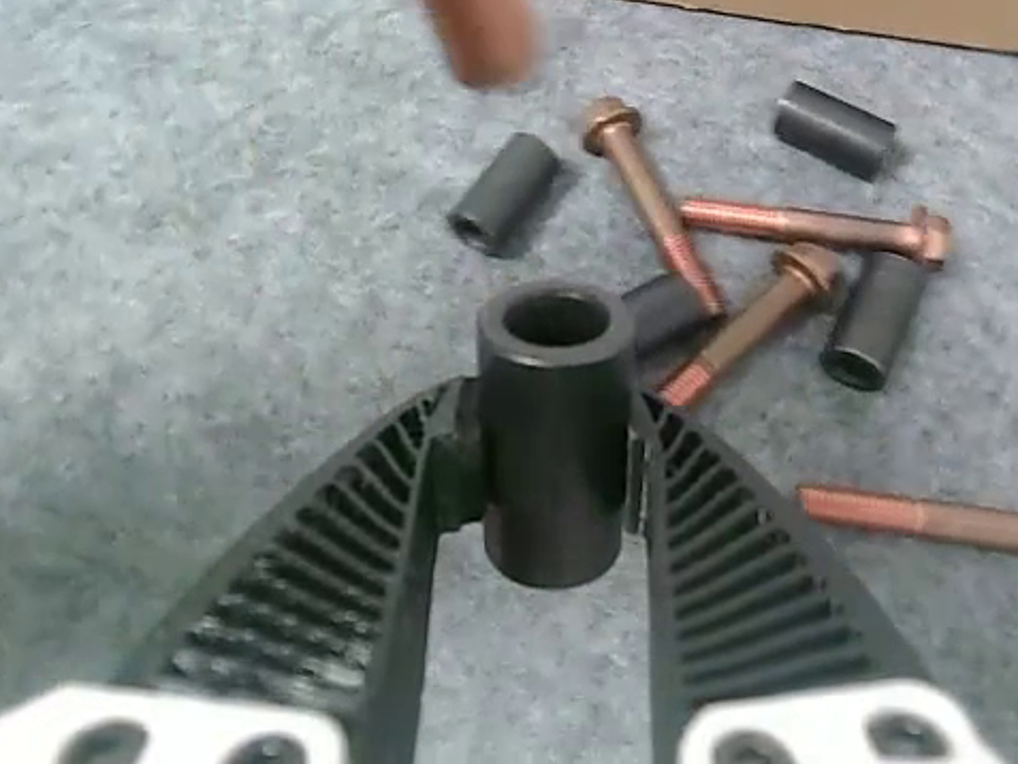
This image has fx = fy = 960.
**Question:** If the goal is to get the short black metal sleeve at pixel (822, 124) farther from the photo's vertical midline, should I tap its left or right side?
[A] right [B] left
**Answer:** [B] left

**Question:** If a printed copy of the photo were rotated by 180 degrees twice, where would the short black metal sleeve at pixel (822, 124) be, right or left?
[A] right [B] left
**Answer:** [A] right

